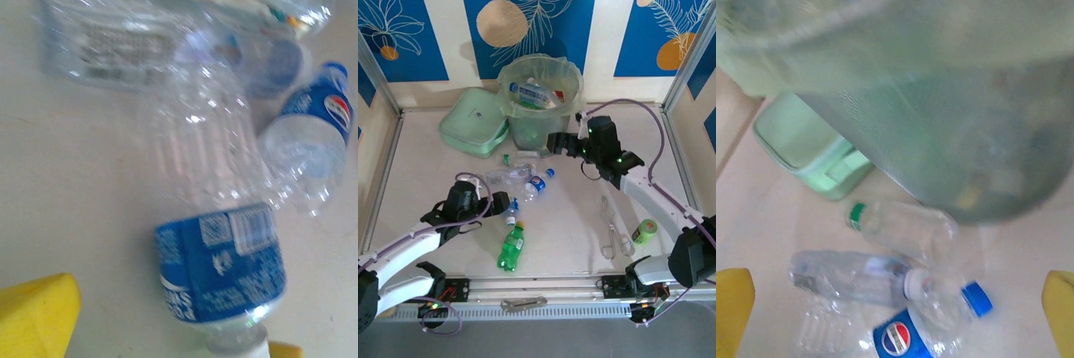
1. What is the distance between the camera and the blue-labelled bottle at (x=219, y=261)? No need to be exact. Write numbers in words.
thirteen centimetres
